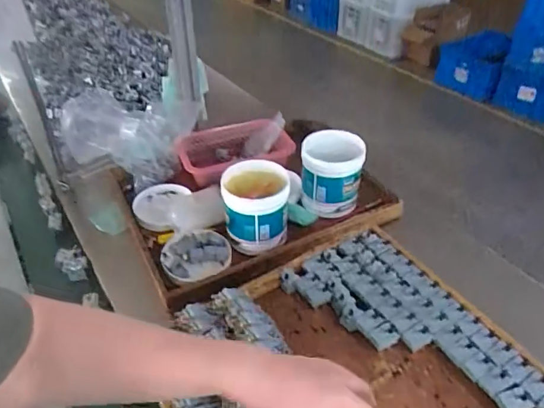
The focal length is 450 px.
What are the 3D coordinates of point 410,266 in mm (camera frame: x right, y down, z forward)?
(198, 89, 657)

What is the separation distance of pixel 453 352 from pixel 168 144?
0.80 meters

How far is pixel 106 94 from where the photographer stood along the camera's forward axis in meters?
1.39

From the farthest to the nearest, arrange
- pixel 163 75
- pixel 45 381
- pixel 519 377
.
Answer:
pixel 163 75 → pixel 519 377 → pixel 45 381

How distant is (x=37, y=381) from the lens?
0.38 metres

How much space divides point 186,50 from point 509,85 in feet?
5.85

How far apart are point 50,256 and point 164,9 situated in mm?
997

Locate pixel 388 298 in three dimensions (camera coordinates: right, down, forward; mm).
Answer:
(157, 127, 619)

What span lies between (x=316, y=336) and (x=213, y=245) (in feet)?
0.93

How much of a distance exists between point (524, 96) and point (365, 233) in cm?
220.9

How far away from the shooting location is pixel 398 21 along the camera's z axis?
2.43m

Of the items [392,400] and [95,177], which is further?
[95,177]

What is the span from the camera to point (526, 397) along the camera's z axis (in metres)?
0.51

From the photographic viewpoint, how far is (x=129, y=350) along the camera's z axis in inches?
15.57

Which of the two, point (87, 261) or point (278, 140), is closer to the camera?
point (87, 261)

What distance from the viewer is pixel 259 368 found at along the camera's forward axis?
42.6 cm

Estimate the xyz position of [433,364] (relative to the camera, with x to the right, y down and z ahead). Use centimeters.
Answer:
(19.8, 19.7, 56.6)

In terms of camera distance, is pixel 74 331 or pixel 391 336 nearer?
pixel 74 331

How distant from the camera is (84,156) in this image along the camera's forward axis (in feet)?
4.03

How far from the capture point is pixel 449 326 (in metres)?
0.58

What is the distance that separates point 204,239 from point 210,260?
0.163 ft

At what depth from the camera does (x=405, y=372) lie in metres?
0.57

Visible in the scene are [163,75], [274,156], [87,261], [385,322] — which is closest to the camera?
[385,322]
